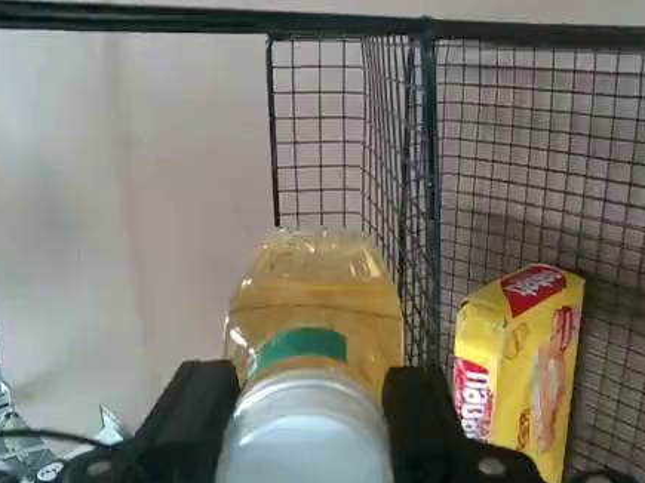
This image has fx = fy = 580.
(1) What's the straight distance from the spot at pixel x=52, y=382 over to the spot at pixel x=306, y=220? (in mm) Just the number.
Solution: 913
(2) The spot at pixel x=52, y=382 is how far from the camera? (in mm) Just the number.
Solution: 1214
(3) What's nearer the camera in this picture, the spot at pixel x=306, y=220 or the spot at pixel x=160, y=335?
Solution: spot at pixel x=306, y=220
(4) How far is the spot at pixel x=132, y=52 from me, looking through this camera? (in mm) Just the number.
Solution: 696
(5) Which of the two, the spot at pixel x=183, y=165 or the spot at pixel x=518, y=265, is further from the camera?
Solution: spot at pixel x=183, y=165
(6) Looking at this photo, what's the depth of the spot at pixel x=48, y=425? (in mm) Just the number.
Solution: 1309
